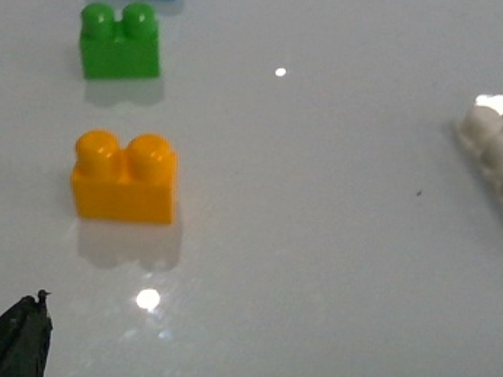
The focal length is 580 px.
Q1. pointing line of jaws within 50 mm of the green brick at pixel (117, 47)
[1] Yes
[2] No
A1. 2

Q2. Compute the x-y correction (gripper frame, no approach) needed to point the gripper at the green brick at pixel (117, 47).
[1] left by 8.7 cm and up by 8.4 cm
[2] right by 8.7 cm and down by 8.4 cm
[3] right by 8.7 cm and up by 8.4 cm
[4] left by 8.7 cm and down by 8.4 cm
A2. 4

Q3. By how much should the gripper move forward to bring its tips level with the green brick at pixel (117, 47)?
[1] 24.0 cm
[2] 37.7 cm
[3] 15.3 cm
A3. 2

